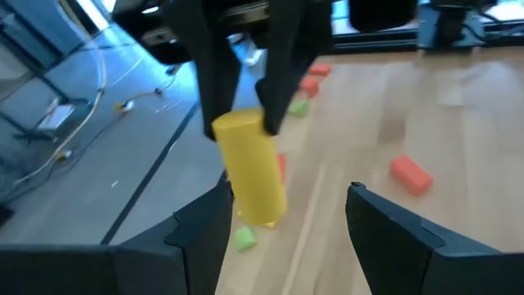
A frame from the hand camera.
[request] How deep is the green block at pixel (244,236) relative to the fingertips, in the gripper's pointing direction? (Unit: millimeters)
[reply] The fingertips would come level with the green block at pixel (244,236) after a forward move of 276mm.
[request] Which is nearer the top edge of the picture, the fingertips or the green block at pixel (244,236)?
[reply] The fingertips are closer to the top edge than the green block at pixel (244,236).
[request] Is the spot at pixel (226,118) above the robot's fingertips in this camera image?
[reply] Yes.
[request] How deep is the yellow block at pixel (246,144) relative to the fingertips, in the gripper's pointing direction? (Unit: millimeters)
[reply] The fingertips would come level with the yellow block at pixel (246,144) after a forward move of 31mm.
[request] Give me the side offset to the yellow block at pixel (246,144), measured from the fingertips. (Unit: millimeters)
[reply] To line the gripper up with the yellow block at pixel (246,144), it needs to move 19mm to the left.
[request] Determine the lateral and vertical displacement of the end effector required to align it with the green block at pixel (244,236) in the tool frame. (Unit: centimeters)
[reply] In the end effector's frame, pointing the fingers straight at the green block at pixel (244,236) calls for a shift of 4.5cm to the left and 23.4cm down.
